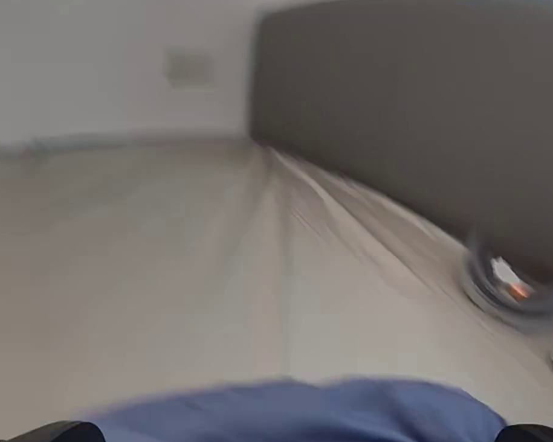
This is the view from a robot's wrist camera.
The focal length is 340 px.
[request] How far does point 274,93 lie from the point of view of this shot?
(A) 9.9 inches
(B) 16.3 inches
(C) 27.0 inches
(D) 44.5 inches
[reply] D
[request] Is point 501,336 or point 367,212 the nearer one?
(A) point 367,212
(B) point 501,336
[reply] B
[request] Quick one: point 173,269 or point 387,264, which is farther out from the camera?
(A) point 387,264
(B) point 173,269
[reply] A
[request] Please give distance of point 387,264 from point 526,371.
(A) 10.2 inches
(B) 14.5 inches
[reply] A
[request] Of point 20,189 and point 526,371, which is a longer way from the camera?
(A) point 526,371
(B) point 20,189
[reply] B
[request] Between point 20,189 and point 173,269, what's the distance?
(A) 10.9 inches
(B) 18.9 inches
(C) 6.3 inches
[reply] B
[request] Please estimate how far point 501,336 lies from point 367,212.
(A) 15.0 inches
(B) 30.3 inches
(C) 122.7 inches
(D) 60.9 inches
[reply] A
